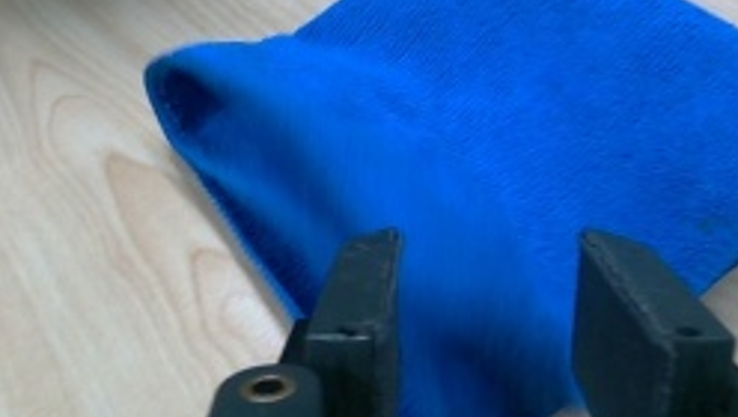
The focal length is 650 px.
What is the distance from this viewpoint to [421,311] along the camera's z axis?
133mm

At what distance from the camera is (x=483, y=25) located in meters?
0.192

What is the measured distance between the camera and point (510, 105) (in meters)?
0.179

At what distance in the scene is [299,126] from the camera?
6.88 inches

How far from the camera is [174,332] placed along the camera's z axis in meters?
0.174

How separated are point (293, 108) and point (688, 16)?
0.109 meters

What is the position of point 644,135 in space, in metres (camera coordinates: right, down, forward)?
(0.069, -0.018, 0.157)

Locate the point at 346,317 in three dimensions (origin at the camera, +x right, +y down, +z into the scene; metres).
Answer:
(-0.002, 0.013, 0.076)

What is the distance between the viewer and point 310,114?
0.577 ft

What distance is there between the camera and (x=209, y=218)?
19.7cm

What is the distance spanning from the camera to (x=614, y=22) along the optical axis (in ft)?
0.572

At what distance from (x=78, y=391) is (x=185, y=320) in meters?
0.031

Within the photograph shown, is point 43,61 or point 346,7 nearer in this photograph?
point 346,7

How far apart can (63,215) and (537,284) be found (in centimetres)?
14.6

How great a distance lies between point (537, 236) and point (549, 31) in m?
0.062

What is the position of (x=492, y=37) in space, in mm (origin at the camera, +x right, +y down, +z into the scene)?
(37, -50, 189)

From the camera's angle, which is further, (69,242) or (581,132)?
(69,242)

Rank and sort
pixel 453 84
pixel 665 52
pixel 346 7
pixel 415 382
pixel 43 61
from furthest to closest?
1. pixel 43 61
2. pixel 346 7
3. pixel 453 84
4. pixel 665 52
5. pixel 415 382

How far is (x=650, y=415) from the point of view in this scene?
7.1 cm

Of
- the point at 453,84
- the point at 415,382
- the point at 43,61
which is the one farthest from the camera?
the point at 43,61

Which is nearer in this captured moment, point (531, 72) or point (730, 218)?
point (730, 218)

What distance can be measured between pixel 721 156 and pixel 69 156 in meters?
0.199

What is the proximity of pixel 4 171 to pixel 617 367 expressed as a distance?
214mm
